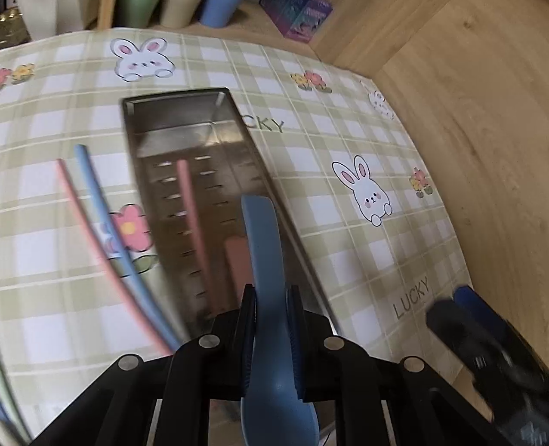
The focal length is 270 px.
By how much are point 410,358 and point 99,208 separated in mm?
206

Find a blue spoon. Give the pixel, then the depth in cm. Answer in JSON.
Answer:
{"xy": [267, 303], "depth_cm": 11.6}

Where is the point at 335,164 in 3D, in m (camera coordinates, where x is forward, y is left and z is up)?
(0.309, -0.074, 0.070)

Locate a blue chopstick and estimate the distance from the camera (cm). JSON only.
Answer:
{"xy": [117, 234], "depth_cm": 16.6}

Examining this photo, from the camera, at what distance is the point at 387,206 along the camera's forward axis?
1.074 ft

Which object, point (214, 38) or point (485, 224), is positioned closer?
point (214, 38)

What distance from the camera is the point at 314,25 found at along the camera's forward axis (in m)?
0.441

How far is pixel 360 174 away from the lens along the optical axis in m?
0.327

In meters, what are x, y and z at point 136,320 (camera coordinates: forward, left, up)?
(0.152, 0.093, -0.066)

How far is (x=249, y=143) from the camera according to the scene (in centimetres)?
19.9

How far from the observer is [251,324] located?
9.5cm

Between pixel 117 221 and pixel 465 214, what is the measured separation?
52.4 cm

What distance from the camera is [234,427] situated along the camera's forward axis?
0.149m

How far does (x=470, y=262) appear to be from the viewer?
39.7 centimetres

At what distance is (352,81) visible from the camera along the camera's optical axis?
0.452 metres

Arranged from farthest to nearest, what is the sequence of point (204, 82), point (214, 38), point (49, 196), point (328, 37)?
point (328, 37) > point (214, 38) > point (204, 82) > point (49, 196)

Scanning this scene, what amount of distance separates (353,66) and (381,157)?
0.245 m

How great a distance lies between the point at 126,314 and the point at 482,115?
0.564 meters

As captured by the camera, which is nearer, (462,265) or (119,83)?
(119,83)
